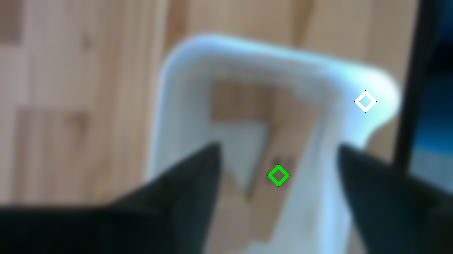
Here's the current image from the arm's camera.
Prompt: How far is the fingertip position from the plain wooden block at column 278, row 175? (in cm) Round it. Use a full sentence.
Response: The separation between the fingertips and the plain wooden block at column 278, row 175 measures 11 centimeters.

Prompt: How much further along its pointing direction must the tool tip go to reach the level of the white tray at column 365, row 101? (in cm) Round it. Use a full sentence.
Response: Along where the gripper points, the separation between its tips and the white tray at column 365, row 101 is 12 centimeters.

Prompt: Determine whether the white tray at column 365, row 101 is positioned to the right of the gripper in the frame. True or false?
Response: True.

